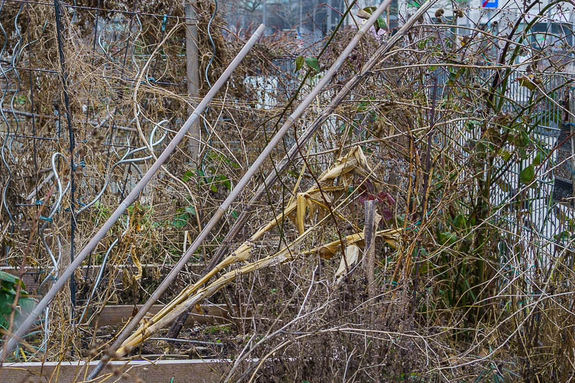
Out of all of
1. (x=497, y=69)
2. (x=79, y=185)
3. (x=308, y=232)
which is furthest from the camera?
(x=79, y=185)

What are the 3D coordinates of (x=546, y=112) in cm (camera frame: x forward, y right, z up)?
(488, 115, 35)

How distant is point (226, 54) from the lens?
8154mm

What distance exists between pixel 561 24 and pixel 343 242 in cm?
138

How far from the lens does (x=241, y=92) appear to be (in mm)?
7139

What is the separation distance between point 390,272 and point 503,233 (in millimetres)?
547

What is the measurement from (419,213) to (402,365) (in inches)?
53.2

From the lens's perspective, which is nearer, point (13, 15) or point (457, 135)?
point (457, 135)

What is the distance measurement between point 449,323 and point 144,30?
4.31 meters

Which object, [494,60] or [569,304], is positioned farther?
[494,60]

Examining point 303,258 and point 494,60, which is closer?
point 303,258

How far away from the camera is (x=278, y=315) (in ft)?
12.3

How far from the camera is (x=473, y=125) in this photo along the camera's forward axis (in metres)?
5.06

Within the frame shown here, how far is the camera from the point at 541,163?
4.66m

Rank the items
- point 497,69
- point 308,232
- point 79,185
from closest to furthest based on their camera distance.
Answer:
point 308,232, point 497,69, point 79,185

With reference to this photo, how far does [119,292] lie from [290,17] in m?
37.7

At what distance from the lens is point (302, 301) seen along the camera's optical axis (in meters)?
3.83

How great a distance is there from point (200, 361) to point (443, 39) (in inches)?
96.5

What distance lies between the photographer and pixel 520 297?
445cm

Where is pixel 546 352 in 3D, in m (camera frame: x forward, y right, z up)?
(4.18, 0.99, -0.63)

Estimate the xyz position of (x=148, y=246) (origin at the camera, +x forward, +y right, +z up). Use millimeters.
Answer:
(5726, -781, -309)

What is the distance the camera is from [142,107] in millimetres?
7634

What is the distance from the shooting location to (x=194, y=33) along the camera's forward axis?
7.95 metres
